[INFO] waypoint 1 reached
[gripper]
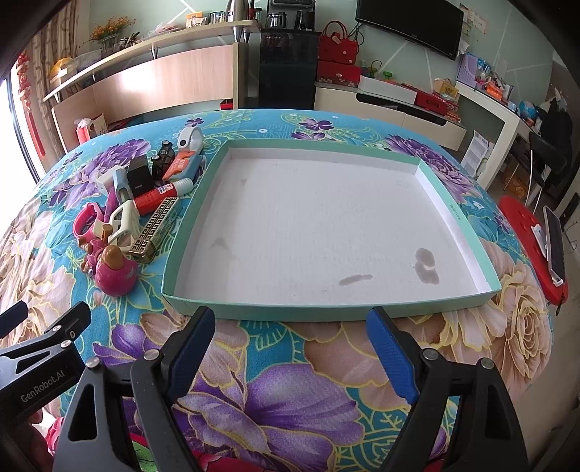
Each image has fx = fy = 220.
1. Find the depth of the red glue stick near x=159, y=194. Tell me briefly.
Close to 21.6 cm.
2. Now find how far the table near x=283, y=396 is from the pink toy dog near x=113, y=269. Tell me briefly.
Just about 15.5 cm.
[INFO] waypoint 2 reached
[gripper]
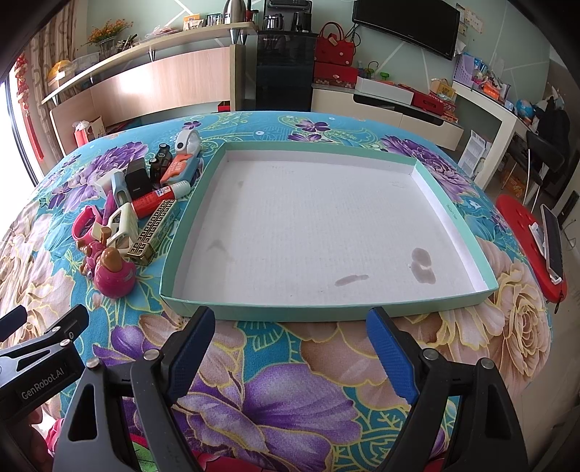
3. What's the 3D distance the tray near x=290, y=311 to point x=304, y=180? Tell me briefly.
About 17.9 cm, straight-line.
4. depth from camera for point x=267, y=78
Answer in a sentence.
That's 98.5 cm.
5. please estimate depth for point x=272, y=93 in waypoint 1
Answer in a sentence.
It's 106.6 cm away.
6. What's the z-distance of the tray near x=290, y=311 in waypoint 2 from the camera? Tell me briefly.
13.7 cm or so.
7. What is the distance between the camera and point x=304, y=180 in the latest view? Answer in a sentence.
I'd estimate 26.5 cm.
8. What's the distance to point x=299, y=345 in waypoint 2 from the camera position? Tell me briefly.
Estimated at 14.5 cm.
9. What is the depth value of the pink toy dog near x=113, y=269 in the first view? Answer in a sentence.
Its depth is about 13.3 cm.
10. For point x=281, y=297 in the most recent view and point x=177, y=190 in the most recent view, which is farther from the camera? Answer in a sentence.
Point x=177, y=190 in the most recent view is the farther one.
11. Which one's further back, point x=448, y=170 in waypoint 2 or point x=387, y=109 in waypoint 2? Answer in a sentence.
Point x=387, y=109 in waypoint 2 is the more distant one.
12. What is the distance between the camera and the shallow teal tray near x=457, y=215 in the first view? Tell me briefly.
21.2 cm from the camera.
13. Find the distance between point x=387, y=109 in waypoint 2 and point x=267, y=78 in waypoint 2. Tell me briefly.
80.3 cm or so.
